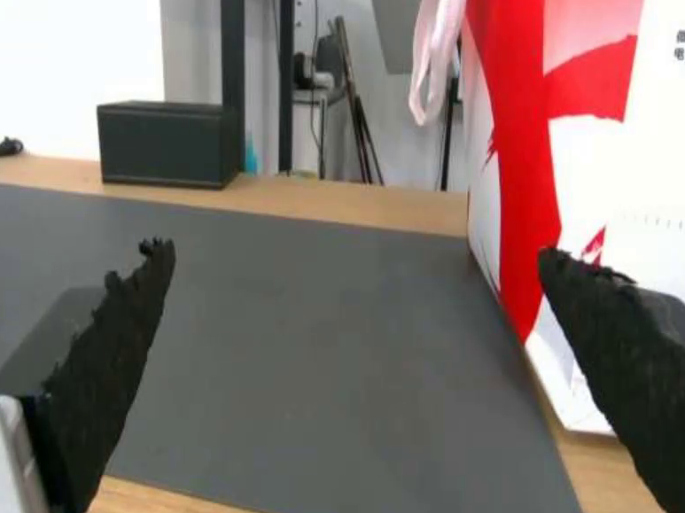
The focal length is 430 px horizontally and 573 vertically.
### Range to point column 201, row 255? Answer in a sentence.
I'd estimate 451 mm.

### distance camera point column 237, row 61
Answer in a sentence.
The camera is 883 mm from point column 237, row 61.

### Compute the norm of the vector from point column 118, row 307 to point column 396, row 437. Tell me briefly.
About 189 mm apart.

### Estimate the true distance between point column 237, row 61 and point column 201, row 255. Answer in a sentence.
My estimate is 531 mm.

